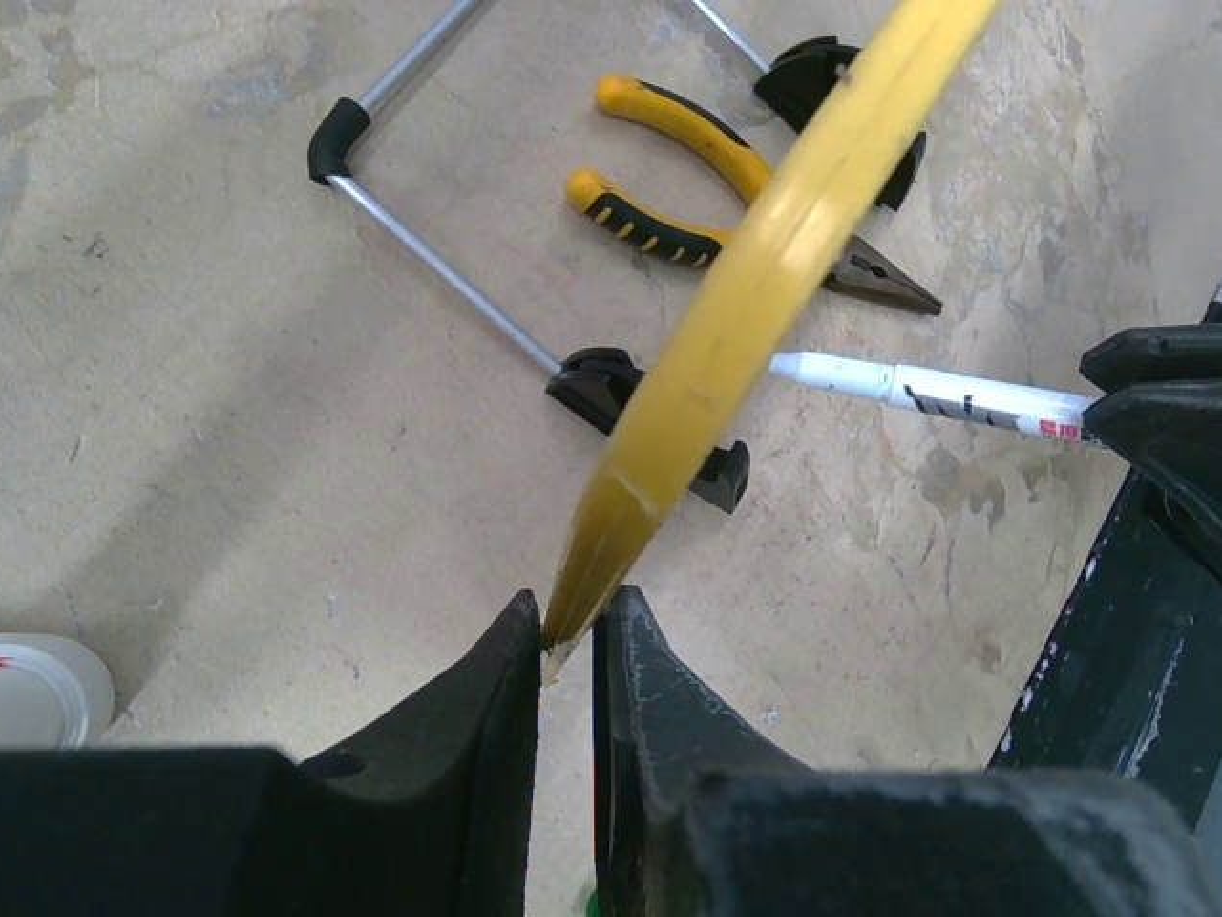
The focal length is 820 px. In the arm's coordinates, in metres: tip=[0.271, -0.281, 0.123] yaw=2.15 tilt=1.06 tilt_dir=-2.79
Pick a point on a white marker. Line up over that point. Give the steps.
White marker: at (1026, 409)
Where the gripper would land: (461, 603)
Error right in the image ~ 0.092 m
Error up in the image ~ 0.040 m
Image right, in the arm's axes = (cos(yaw), sin(yaw)) = (cos(2.15), sin(2.15)) = (-0.547, 0.837)
Image up, in the arm's axes = (-sin(yaw), cos(yaw)) = (-0.837, -0.547)
Move = error right * image right + error up * image up = 0.092 * (-0.547, 0.837) + 0.040 * (-0.837, -0.547) = (-0.084, 0.055) m
Target = tip + move = (0.271, -0.281) + (-0.084, 0.055) = (0.187, -0.226) m
Length of the move = sqrt((-0.084)**2 + 0.055**2) = 0.100 m
Lined up before the move (within 0.02 m)? 0.100 >= 0.02, so no
